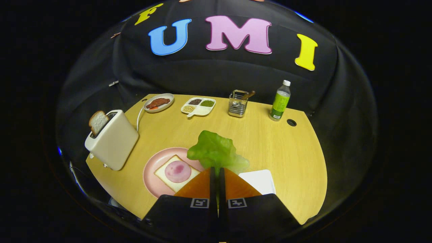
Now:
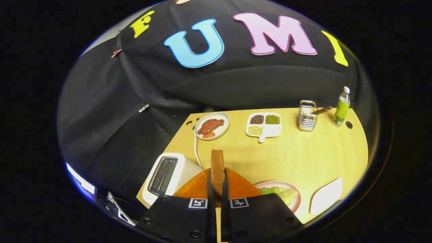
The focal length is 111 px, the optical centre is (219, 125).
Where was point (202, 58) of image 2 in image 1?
[168, 48]
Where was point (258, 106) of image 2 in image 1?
[204, 94]
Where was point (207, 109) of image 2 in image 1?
[163, 91]
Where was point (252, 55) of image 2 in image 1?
[206, 49]
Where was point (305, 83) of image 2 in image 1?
[252, 78]
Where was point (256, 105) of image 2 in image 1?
[203, 93]
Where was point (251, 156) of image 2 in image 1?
[176, 127]
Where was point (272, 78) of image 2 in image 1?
[219, 70]
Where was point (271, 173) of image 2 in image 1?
[187, 143]
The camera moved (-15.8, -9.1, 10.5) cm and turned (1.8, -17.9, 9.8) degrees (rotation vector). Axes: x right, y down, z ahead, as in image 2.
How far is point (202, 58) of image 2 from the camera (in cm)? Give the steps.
Same point in image 1: (168, 48)
Lens distortion: too large to triangulate
Depth by eye ~ 48.3 cm
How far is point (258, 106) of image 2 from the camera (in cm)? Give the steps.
Same point in image 1: (204, 94)
Lens distortion: too large to triangulate
Depth by eye ~ 64.5 cm
